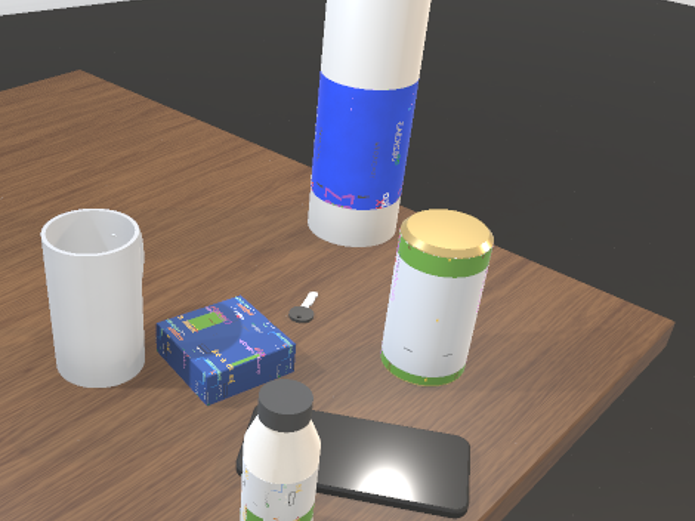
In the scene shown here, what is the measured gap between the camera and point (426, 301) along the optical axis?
0.619m

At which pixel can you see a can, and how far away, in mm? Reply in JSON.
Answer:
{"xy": [435, 296], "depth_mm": 616}

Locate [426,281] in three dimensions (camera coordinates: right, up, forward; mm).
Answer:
(55, -15, 612)

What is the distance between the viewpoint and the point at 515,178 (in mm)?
2799

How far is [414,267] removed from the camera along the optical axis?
2.009ft

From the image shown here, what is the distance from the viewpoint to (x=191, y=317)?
0.661 meters

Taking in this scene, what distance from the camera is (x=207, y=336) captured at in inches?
25.25

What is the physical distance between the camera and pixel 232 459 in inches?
22.53

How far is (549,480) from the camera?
165.0 centimetres

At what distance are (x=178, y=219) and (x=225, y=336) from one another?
0.240 meters

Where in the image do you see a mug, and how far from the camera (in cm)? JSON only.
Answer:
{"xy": [95, 295], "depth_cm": 57.8}

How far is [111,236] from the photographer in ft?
2.054

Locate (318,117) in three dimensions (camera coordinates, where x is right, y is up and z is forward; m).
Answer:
(-0.027, 0.130, 0.802)

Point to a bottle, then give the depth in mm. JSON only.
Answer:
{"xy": [368, 76], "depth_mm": 750}

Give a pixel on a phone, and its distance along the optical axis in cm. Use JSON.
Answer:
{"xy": [389, 465], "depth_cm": 57.3}
